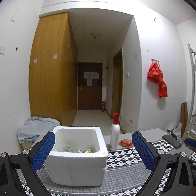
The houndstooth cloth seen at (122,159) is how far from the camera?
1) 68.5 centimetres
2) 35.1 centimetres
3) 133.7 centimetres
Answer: 2
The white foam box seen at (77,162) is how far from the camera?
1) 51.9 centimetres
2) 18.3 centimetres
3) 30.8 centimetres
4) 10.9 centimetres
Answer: 2
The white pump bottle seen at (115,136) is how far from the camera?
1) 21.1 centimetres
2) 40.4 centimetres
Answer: 2
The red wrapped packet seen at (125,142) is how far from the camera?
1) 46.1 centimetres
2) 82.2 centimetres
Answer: 1
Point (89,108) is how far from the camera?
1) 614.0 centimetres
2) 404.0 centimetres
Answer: 2
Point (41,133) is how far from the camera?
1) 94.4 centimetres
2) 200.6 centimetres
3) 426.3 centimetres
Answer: 1
